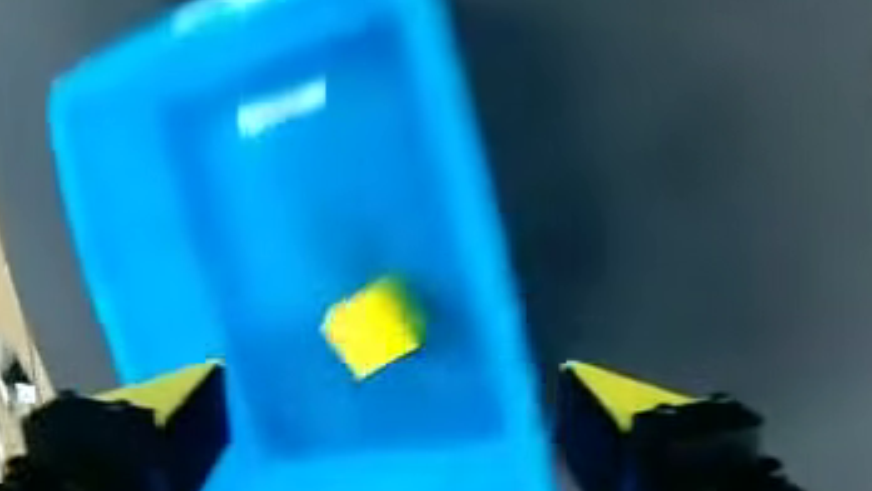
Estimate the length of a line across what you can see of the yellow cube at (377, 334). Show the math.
Actual span ≈ 3.3 cm
Edge pixels: (354, 293), (393, 362)
Apparent span = √((393 - 354)² + (362 - 293)²) = 79 px
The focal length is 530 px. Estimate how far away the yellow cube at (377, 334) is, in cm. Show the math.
Distance from the camera = focal length × actual span / apparent span = 530 × 3.3 / 79 = 22.1 cm
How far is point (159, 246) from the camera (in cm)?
24.3
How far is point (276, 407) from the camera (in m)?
0.261
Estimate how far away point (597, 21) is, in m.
0.203
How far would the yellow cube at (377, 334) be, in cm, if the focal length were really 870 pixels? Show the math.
Distance from the camera = focal length × actual span / apparent span = 870 × 3.3 / 79 = 36.3 cm
